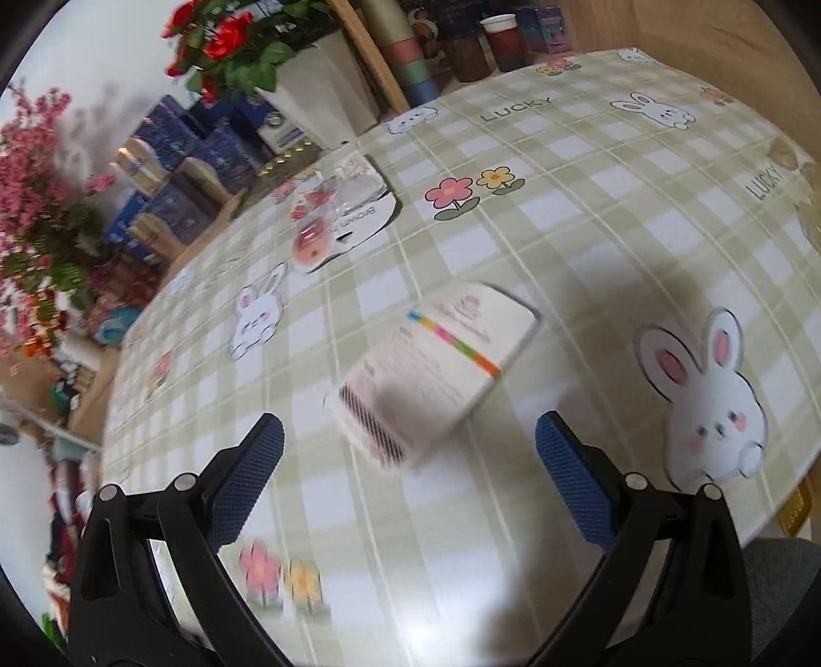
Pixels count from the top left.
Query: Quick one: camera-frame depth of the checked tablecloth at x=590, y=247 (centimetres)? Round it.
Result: approximately 17cm
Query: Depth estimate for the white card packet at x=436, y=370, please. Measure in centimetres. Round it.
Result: approximately 15cm
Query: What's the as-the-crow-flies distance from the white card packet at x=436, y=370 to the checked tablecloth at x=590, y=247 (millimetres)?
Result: approximately 120mm
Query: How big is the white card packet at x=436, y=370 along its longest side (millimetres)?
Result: approximately 113mm
